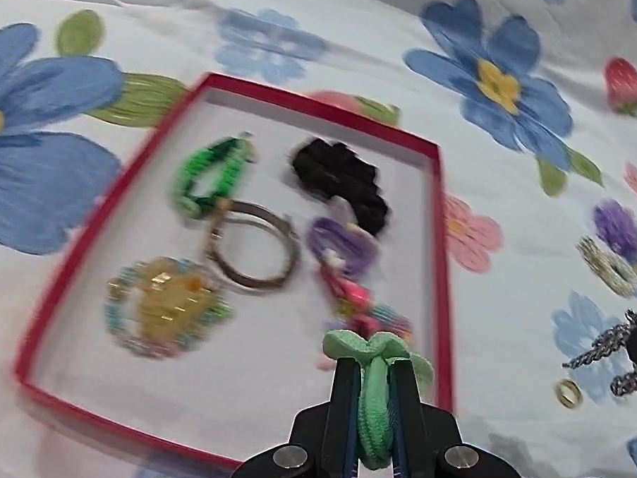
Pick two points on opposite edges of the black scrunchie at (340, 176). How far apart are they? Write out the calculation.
Real size ≈ 8.4 cm
Edge pixels: (297, 149), (389, 210)
Size in the image = √((389 − 297)² + (210 − 149)²) = 110 px
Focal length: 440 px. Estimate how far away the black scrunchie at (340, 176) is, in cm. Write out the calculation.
Distance from the camera = focal length × real size ÷ size in the image = 440 × 8.4 ÷ 110 = 33.6 cm
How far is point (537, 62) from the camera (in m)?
0.582
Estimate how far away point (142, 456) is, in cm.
16.5
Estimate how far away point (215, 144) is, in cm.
29.8
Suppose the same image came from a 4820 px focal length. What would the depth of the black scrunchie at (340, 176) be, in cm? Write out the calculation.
Distance from the camera = focal length × real size ÷ size in the image = 4820 × 8.4 ÷ 110 = 368.1 cm
